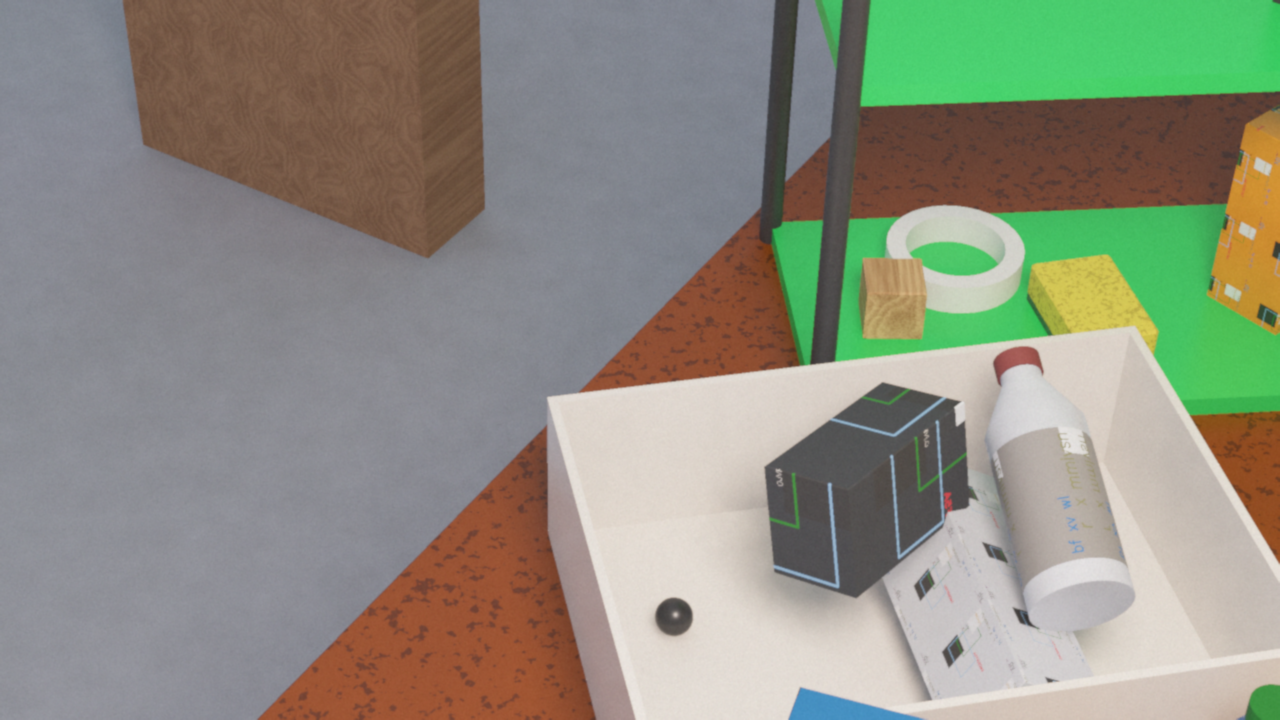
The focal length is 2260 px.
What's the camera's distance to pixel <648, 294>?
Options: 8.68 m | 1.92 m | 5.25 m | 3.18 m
3.18 m

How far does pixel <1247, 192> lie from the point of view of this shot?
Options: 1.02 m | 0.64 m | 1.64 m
1.64 m

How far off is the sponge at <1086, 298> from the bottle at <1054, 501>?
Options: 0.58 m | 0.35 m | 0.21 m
0.35 m

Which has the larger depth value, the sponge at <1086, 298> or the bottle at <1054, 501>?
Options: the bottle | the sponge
the sponge

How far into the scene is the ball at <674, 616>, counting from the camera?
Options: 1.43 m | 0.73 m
1.43 m

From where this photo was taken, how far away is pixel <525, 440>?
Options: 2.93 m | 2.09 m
2.93 m

